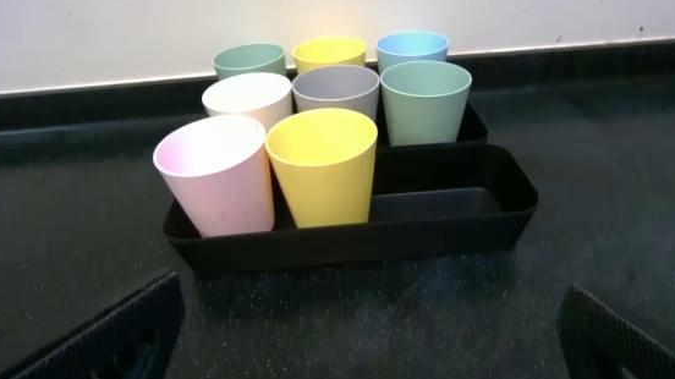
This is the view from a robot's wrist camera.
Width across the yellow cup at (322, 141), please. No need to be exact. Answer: 0.06 m
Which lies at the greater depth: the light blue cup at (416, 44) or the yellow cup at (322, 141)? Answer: the light blue cup
